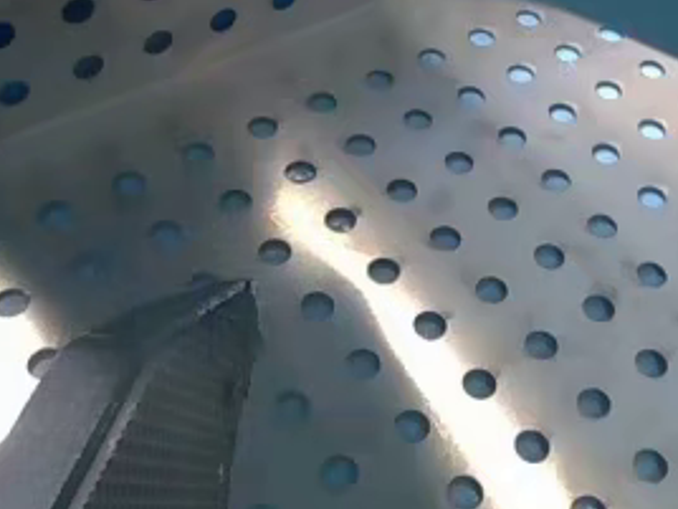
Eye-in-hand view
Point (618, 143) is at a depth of 23.1 cm.
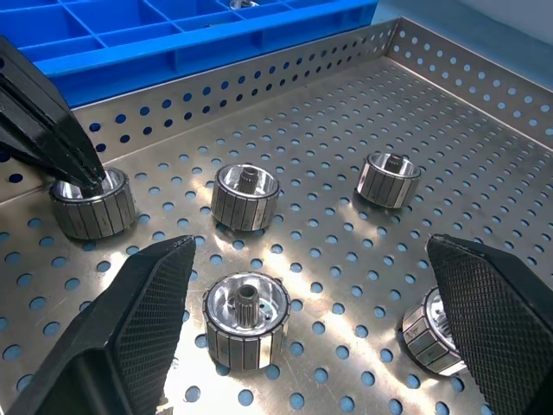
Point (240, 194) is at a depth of 18.2 cm.
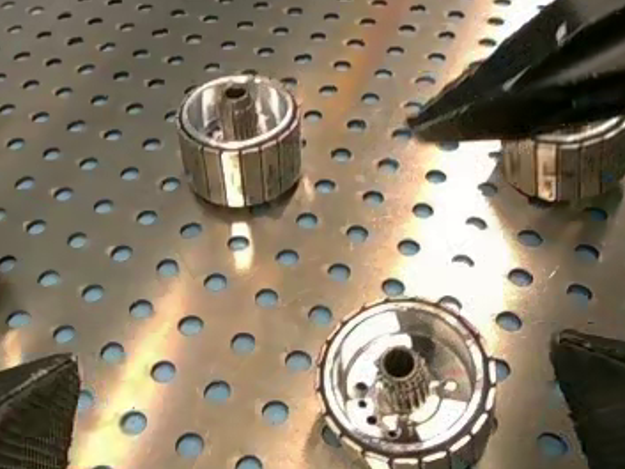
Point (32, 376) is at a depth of 8.4 cm.
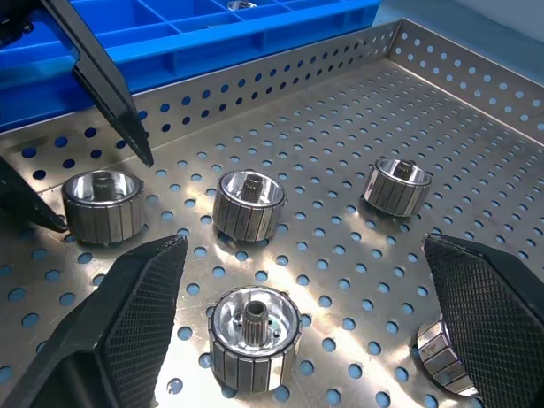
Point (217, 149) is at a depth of 24.4 cm.
